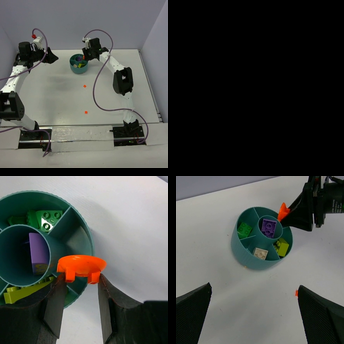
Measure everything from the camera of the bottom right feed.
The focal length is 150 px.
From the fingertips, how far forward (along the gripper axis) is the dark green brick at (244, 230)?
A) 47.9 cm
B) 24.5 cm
B
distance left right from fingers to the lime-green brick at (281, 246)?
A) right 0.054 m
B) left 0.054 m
A
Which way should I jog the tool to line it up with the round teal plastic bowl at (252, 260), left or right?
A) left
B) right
A
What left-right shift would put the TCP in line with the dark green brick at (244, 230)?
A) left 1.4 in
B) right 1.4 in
A
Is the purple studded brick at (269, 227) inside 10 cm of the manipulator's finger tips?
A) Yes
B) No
B
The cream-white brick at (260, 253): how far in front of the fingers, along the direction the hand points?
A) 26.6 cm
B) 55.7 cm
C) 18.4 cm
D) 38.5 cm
C
